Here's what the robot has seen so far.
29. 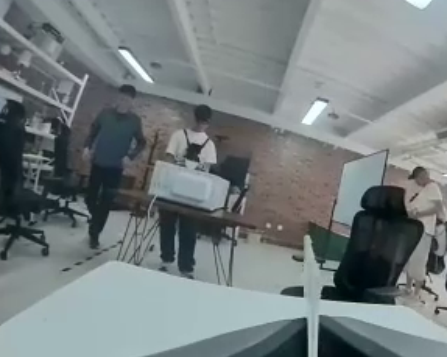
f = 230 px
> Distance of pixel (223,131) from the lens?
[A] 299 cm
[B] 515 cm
B
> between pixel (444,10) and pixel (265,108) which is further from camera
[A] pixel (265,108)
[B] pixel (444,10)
A
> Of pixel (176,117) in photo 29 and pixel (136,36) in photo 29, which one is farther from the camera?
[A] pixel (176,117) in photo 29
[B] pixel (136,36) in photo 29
A
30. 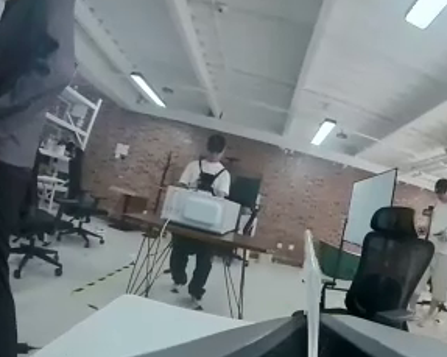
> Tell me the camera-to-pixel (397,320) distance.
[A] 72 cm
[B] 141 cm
A
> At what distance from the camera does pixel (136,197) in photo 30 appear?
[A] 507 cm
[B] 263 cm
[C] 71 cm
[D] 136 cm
A
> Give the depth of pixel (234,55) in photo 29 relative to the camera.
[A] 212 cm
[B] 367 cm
B
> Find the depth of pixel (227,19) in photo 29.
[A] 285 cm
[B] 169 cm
A
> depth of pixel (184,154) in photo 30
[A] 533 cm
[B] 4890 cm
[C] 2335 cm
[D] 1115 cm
A
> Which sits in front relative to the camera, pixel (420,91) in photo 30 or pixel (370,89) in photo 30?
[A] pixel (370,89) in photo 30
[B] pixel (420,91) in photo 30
B
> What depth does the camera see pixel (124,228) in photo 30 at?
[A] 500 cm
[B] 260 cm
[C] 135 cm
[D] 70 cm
A
